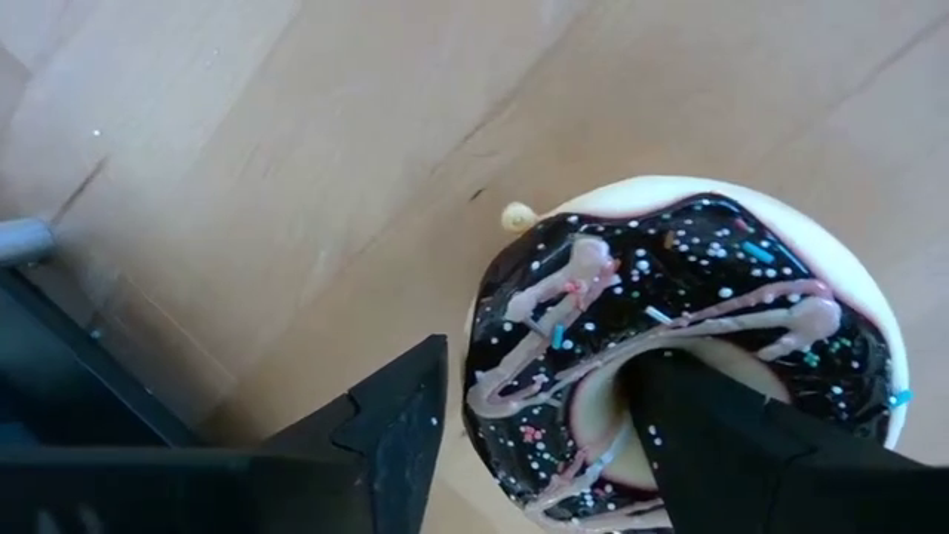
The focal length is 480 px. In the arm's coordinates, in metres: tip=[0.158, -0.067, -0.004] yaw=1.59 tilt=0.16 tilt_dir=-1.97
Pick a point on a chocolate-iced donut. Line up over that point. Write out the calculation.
Chocolate-iced donut: pixel (673, 266)
Where the gripper would land: (523, 355)
Error right in the image ≈ 0.025 m
Error up in the image ≈ 0.029 m
Image right, in the arm's axes = (cos(yaw), sin(yaw)) = (cos(1.59), sin(1.59)) = (-0.019, 1.000)
Image up, in the arm's axes = (-sin(yaw), cos(yaw)) = (-1.000, -0.019)
Move = error right * image right + error up * image up = 0.025 * (-0.019, 1.000) + 0.029 * (-1.000, -0.019) = (-0.029, 0.024) m
Target = tip + move = (0.158, -0.067) + (-0.029, 0.024) = (0.129, -0.043) m
Length of the move = sqrt((-0.029)^2 + 0.024^2) = 0.038 m
Lined up to begin with (within 0.02 m)? 0.038 >= 0.02, so no
